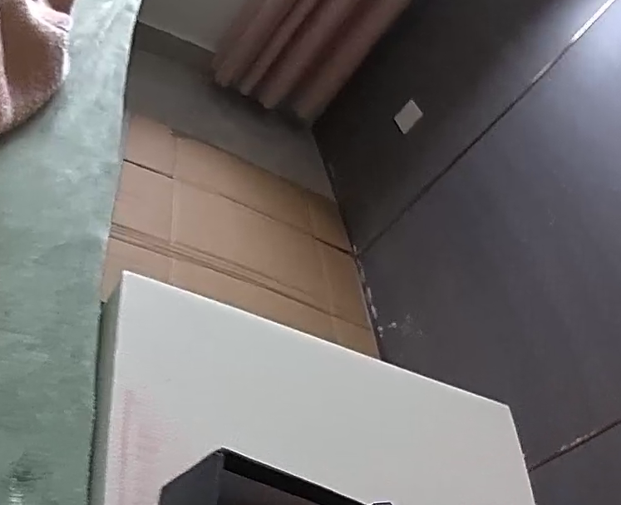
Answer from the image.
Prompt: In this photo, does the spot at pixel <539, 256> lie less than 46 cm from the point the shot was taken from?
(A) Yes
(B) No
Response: (B) No

